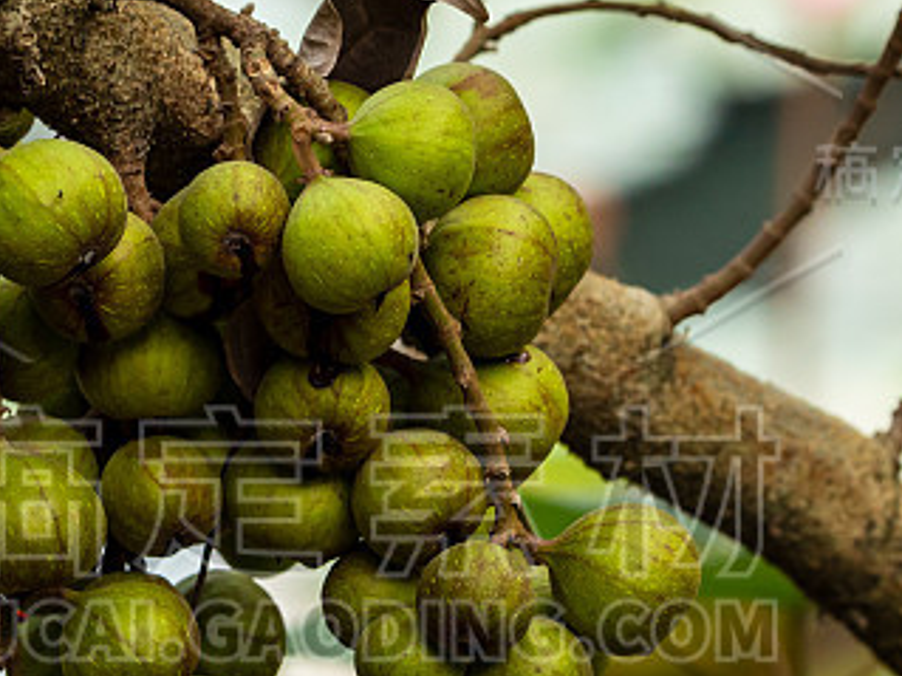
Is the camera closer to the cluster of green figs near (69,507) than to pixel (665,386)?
yes

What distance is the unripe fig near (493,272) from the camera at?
about 58.1 cm

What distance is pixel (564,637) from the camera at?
about 58.3 cm

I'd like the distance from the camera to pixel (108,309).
about 57.4 cm

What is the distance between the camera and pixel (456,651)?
about 58.2 cm

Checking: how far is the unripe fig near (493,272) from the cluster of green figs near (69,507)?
about 8.5 cm

